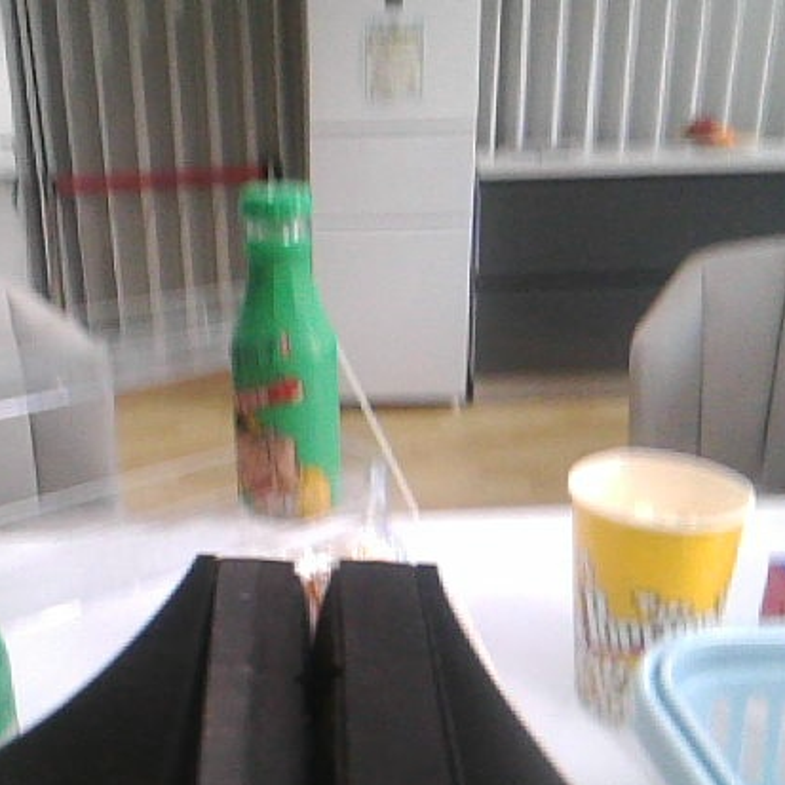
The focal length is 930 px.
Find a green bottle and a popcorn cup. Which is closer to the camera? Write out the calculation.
Green bottle: at (284, 346), depth ~ 51.4 cm
Popcorn cup: at (647, 531), depth ~ 59.8 cm
Compare the depths: 51.4 < 59.8
Answer: green bottle
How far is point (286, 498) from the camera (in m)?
0.555
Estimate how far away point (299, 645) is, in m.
0.097
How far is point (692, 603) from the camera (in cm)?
61.9
